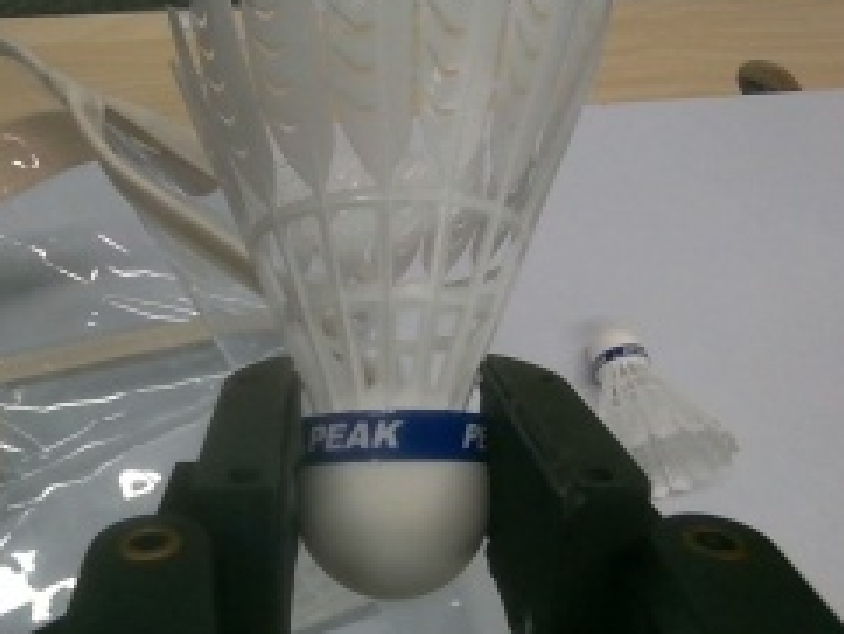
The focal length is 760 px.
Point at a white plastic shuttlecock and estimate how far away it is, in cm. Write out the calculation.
Pixel: (674, 436)
Endpoints: (602, 333), (703, 480)
Span in the image = √((703 − 602)² + (480 − 333)²) = 178 px
Physical span ≈ 8.2 cm
Depth = focal length × physical span ÷ span in the image = 760 × 8.2 ÷ 178 = 35.0 cm
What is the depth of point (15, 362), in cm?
32.6
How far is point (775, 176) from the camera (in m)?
0.451
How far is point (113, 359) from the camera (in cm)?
33.5
